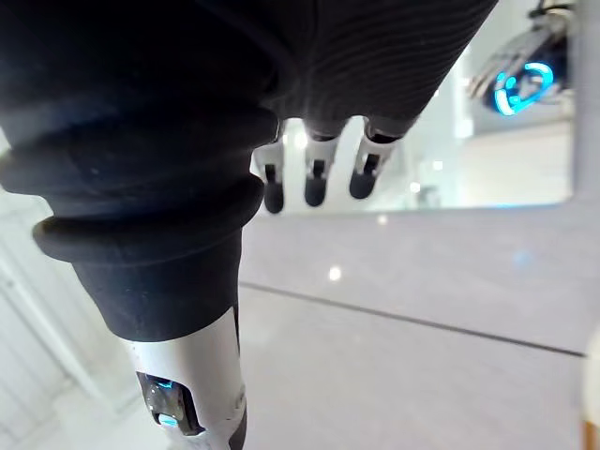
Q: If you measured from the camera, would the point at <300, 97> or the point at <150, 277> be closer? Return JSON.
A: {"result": "point at <150, 277>"}
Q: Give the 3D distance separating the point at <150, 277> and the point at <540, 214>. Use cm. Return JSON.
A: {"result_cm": 42.9}
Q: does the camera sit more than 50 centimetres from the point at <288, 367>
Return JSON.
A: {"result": true}
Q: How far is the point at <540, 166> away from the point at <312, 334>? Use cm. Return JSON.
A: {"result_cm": 53.3}
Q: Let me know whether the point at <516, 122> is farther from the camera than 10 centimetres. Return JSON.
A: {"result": true}
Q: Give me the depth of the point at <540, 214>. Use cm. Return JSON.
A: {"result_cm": 33.5}
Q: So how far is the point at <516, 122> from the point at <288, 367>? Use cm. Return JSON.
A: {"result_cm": 71.5}
